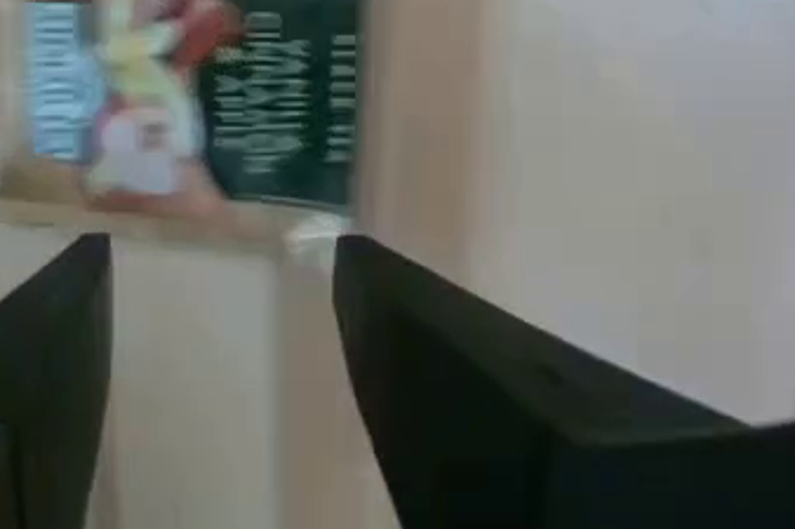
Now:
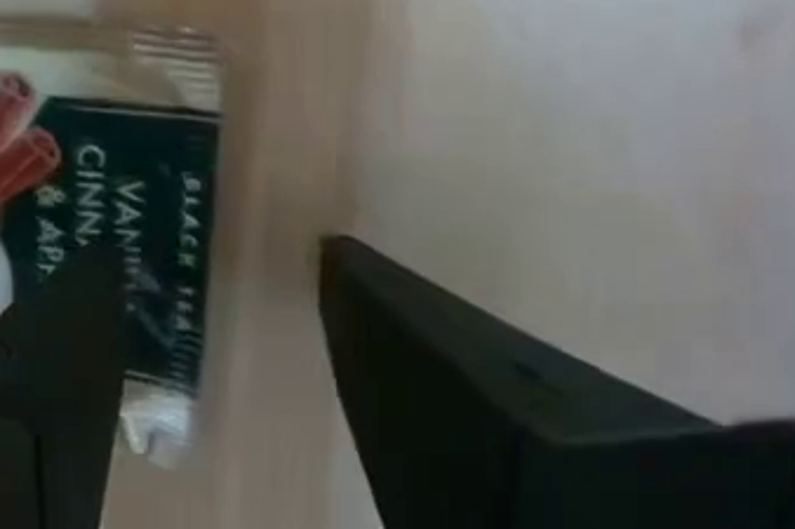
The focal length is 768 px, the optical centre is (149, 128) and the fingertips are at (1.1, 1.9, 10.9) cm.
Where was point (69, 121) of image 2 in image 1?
out of view
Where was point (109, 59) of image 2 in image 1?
out of view
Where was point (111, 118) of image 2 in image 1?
out of view
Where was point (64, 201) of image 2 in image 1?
[240, 57]
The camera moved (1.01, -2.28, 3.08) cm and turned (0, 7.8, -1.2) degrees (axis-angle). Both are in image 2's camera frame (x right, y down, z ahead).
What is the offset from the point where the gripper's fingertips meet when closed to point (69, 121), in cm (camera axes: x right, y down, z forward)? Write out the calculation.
Same point in image 1: out of view, so can't triangulate
Depth: about 10.6 cm
Right of the camera = (x - centre x) * depth / focal length = (69 - 149) * 10.6 / 768 = -1.1 cm
Down from the camera = (y - centre y) * depth / focal length = (121 - 128) * 10.6 / 768 = -0.1 cm
Offset = (right, down, depth) - fingertips = (-1.1, -0.1, 10.6) - (1.1, 1.9, 10.9) = (-2.2, -2.0, -0.3) cm
Between the fingers? no
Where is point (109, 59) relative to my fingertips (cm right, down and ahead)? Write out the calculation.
Same point in image 1: out of view, so can't triangulate
Depth: about 10.3 cm
Right of the camera = (x - centre x) * depth / focal length = (109 - 149) * 10.3 / 768 = -0.5 cm
Down from the camera = (y - centre y) * depth / focal length = (59 - 128) * 10.3 / 768 = -0.9 cm
Offset = (right, down, depth) - fingertips = (-0.5, -0.9, 10.3) - (1.1, 1.9, 10.9) = (-1.6, -2.8, -0.6) cm
Between the fingers? no
